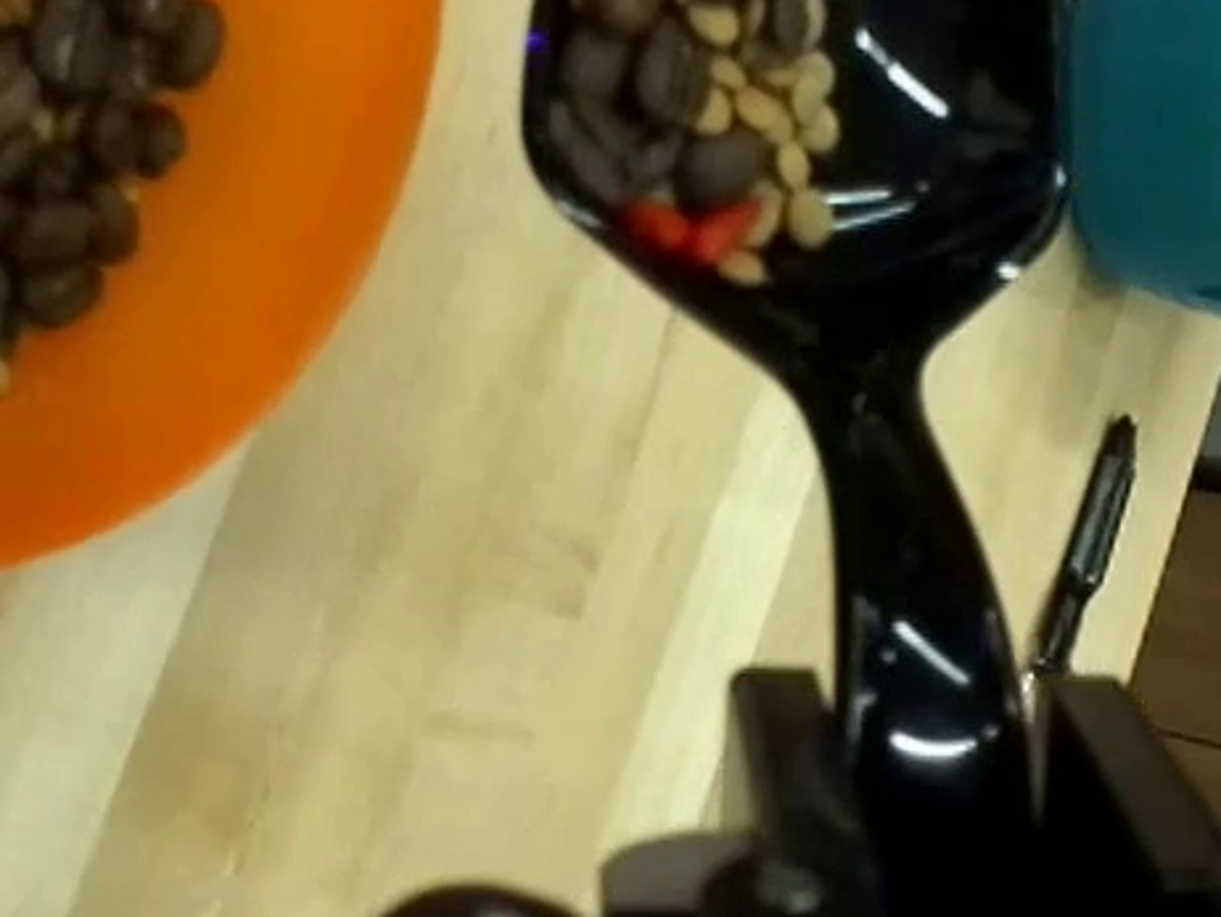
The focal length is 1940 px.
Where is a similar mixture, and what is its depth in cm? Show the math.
Location: (691, 122)
Edge pixels: (557, 53), (824, 37)
Span in the image = √((824 - 557)² + (53 - 37)²) = 267 px
Physical span ≈ 2.3 cm
Depth = focal length · physical span / span in the image = 1940 · 2.3 / 267 = 16.7 cm
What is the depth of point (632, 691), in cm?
33.1
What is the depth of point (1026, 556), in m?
0.445
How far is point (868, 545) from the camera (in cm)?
16.4
